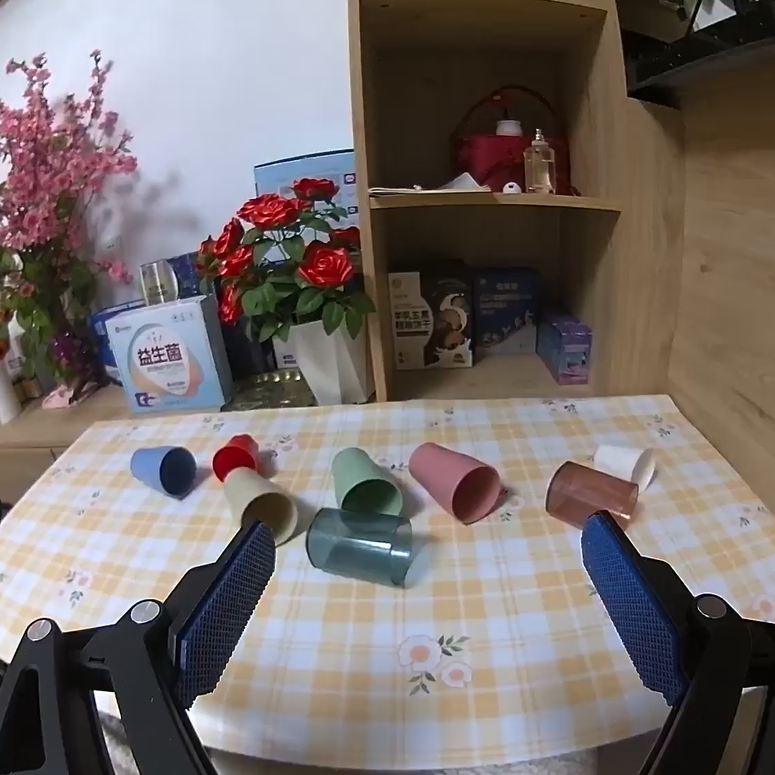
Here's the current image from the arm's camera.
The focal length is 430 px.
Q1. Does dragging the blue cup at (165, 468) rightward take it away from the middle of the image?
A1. no

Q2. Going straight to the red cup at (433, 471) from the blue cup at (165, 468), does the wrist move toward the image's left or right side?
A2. right

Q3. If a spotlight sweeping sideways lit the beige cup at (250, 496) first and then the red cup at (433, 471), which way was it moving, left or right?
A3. right

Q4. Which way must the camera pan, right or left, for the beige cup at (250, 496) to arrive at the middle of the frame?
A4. left

